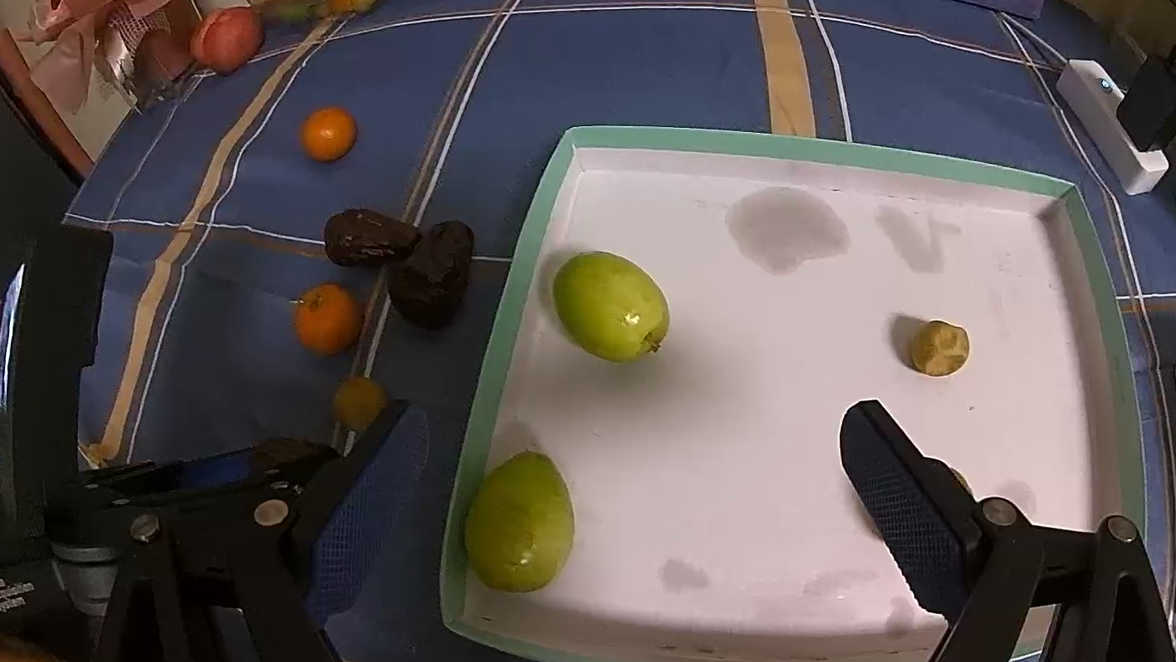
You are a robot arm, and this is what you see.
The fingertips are 7 centimetres off the table.
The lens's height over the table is 20 centimetres.
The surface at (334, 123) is 2 centimetres above the table.
